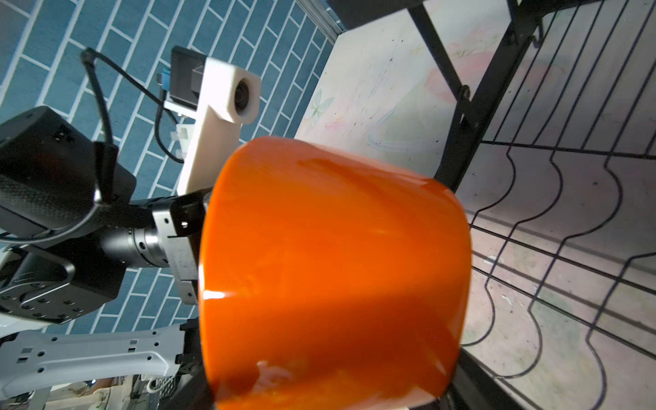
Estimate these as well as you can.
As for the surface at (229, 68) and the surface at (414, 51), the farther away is the surface at (414, 51).
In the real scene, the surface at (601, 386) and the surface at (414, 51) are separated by 485 millimeters, point to point.
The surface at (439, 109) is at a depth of 355 millimeters.
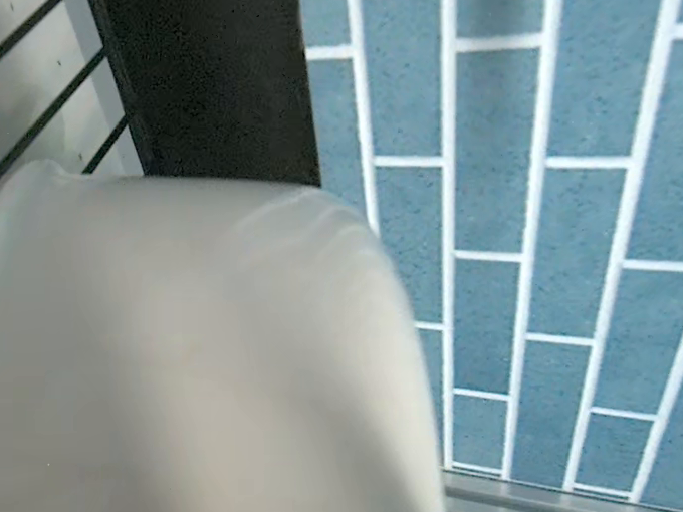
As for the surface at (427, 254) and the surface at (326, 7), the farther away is the surface at (427, 254).
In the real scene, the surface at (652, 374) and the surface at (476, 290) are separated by 109 millimeters, point to point.
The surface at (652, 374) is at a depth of 463 millimeters.
